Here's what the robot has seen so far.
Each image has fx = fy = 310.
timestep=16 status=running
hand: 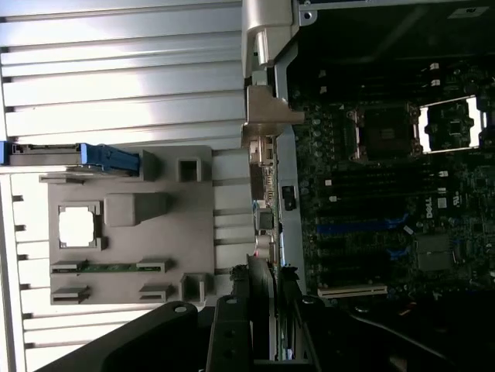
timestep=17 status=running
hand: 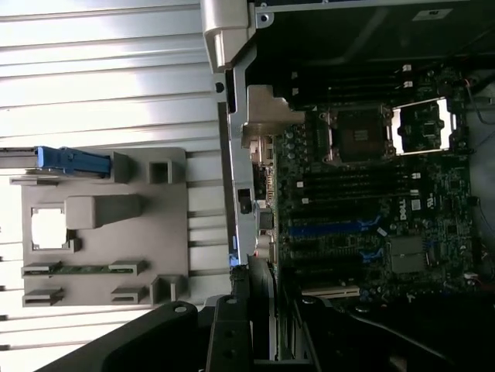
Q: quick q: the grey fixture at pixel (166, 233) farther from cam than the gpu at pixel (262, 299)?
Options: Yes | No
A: Yes
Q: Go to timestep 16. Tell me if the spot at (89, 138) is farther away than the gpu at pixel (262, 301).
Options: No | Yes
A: Yes
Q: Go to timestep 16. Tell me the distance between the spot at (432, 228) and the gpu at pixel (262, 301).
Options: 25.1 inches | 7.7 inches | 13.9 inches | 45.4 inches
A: 13.9 inches
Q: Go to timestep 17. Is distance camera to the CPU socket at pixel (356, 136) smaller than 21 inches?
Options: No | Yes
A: Yes
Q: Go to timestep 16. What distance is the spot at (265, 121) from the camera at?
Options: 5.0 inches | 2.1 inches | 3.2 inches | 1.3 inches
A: 5.0 inches
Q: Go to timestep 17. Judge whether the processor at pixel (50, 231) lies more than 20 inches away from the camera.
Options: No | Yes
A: No
